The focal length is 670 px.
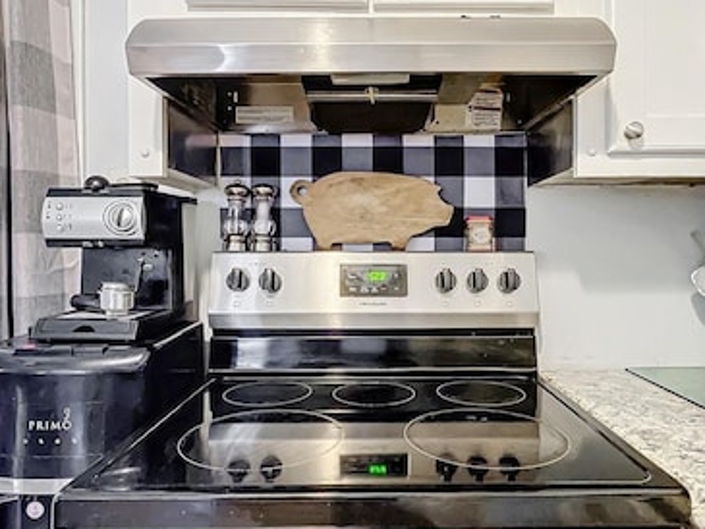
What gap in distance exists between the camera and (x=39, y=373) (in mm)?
1041

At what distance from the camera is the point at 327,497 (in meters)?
0.83

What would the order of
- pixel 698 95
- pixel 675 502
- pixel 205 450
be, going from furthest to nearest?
pixel 698 95 > pixel 205 450 > pixel 675 502

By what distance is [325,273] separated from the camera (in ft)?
4.72

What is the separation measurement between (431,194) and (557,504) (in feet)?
2.68

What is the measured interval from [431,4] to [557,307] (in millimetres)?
732

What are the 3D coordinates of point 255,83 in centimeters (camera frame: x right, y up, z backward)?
(-18, 34, -125)

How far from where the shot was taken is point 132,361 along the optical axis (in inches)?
42.8

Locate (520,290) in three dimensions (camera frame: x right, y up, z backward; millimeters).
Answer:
(362, -55, -1436)

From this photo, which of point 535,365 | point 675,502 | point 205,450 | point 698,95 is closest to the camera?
point 675,502

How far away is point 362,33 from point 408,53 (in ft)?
0.27

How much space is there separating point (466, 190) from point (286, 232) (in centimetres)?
42

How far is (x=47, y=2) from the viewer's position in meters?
1.41

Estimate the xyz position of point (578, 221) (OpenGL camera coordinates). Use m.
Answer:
(0.52, 0.10, -1.51)

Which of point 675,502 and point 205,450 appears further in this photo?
point 205,450

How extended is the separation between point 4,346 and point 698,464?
104cm

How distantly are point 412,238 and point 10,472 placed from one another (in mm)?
878

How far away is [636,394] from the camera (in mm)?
1272

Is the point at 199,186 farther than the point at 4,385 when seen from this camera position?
Yes

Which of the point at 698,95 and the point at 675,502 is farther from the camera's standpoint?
the point at 698,95

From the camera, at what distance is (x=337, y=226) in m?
1.49

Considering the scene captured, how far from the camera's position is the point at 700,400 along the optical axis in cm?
122

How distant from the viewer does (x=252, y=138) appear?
1528 mm
